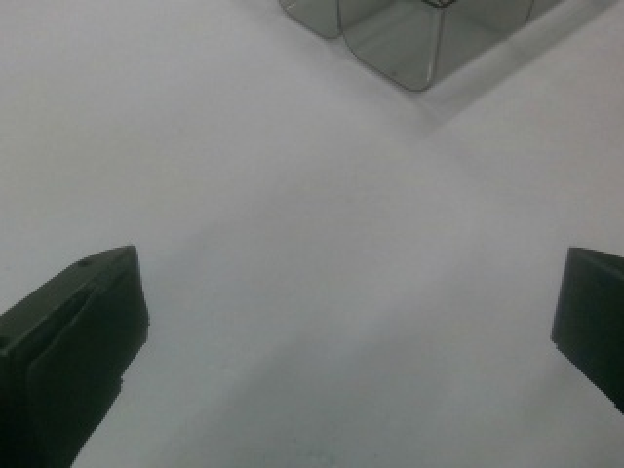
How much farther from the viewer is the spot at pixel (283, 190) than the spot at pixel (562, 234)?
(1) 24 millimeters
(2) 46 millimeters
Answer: (1) 24 millimeters
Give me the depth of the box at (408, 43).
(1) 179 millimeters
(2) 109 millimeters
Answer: (1) 179 millimeters
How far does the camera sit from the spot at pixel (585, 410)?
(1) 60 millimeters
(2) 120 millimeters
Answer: (2) 120 millimeters
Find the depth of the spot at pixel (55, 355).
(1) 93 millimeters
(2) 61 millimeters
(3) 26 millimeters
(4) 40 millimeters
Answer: (2) 61 millimeters
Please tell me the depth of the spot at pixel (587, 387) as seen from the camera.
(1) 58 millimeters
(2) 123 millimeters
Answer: (2) 123 millimeters
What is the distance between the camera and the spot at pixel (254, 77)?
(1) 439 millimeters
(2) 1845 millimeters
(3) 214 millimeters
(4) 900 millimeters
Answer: (3) 214 millimeters
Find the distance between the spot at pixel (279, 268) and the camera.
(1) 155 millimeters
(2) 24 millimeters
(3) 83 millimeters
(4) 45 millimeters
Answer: (1) 155 millimeters
